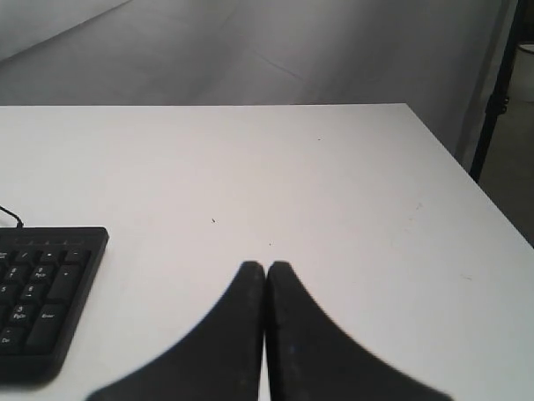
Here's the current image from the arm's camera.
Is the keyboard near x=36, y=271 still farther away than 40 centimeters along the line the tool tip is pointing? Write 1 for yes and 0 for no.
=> 0
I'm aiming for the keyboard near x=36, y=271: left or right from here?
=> left
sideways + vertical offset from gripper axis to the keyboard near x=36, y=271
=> left: 17.2 centimeters, down: 10.0 centimeters
